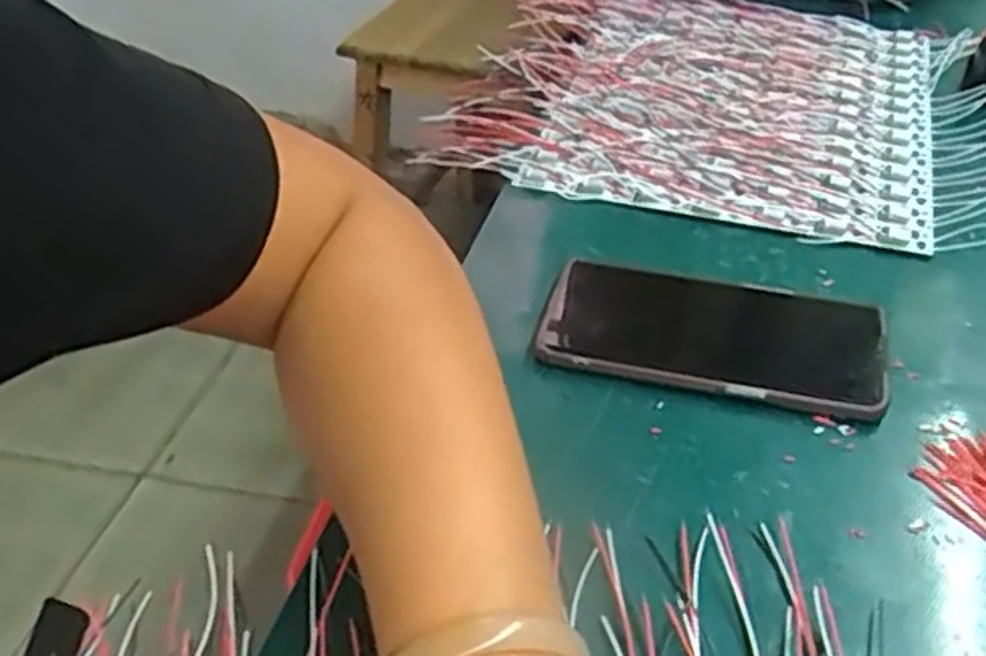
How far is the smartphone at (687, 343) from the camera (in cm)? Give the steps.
Opposite edges: (542, 309), (887, 371)
Actual span parallel to the image plane ≈ 17.1 cm
Span in pixels = √((887 − 542)² + (371 − 309)²) = 351 px
Focal length ≈ 930 px
Depth = focal length × actual span / span in pixels = 930 × 17.1 / 351 = 45.3 cm
